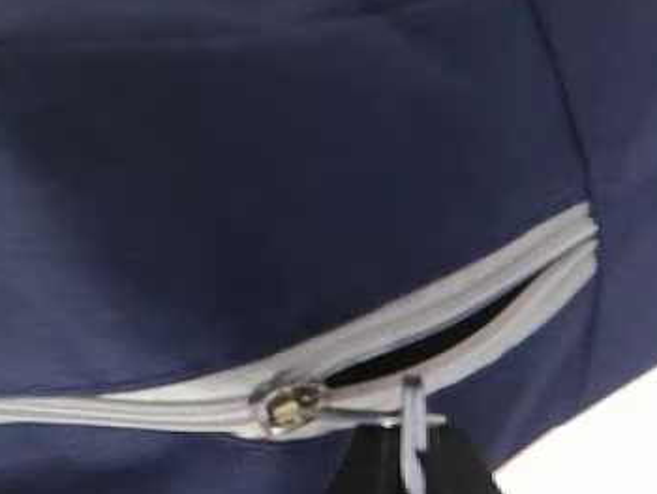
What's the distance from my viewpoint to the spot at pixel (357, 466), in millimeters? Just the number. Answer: 102
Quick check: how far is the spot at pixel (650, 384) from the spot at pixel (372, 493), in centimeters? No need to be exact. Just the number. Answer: 24
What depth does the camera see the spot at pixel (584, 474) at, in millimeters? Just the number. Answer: 336
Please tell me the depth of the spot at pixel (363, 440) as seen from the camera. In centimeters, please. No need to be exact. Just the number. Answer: 11
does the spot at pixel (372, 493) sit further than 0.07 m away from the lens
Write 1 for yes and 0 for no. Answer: 1
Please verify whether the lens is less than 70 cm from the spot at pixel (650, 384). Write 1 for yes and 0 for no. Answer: 1
